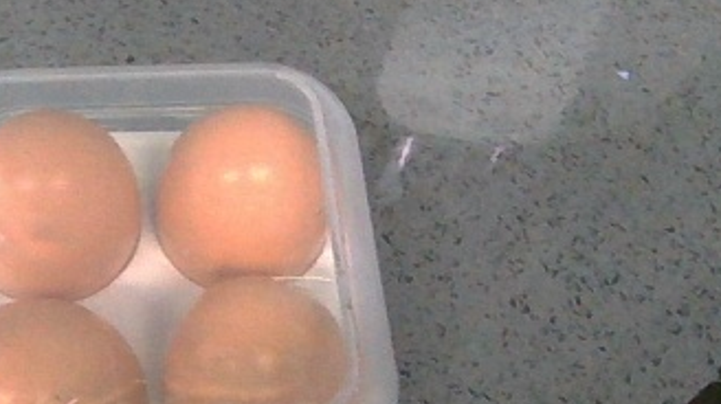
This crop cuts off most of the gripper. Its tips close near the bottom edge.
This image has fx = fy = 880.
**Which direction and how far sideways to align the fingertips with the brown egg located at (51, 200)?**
Left: 5.1 centimeters.

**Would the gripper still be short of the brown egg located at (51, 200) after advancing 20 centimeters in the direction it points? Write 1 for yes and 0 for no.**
0

